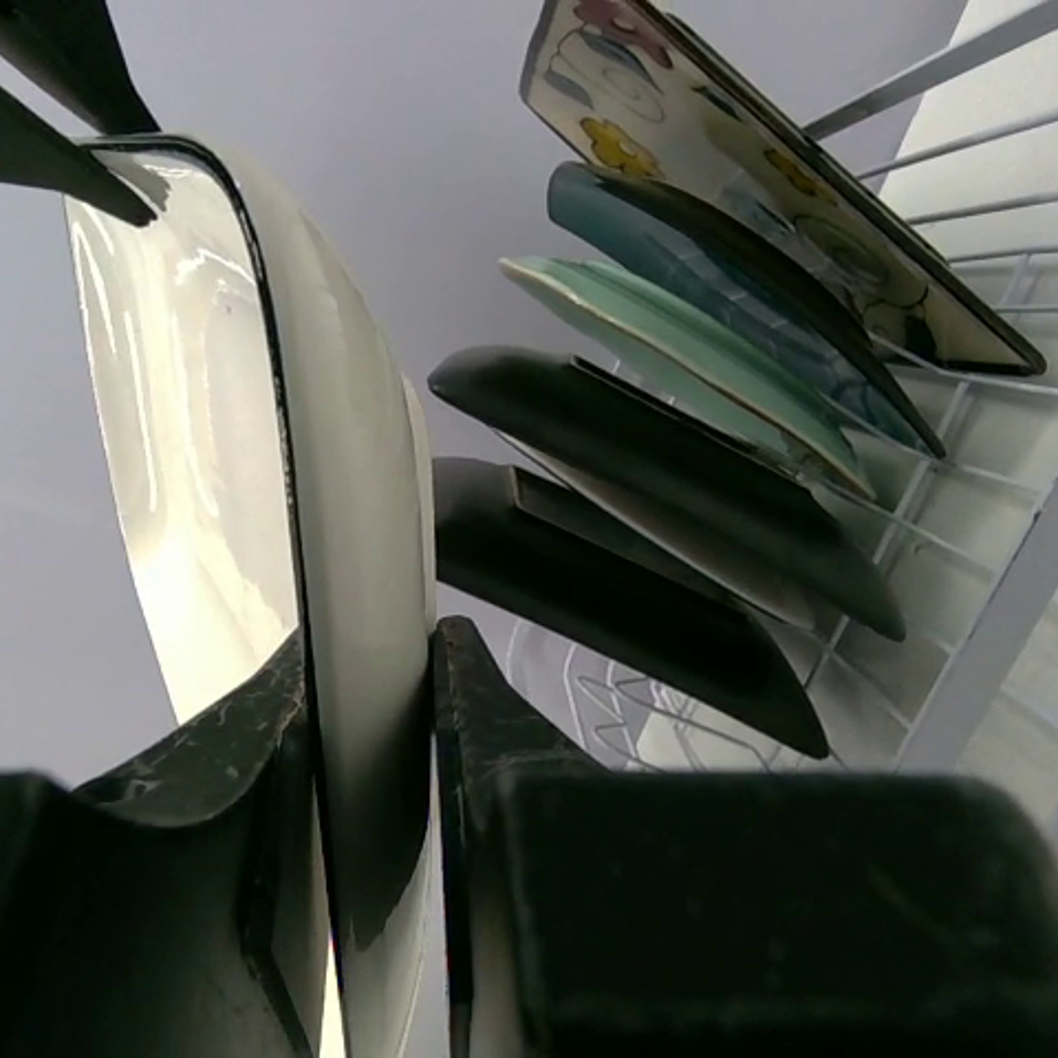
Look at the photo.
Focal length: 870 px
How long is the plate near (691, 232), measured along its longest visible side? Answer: 6.3 in.
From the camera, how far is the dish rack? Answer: 12.3 in.
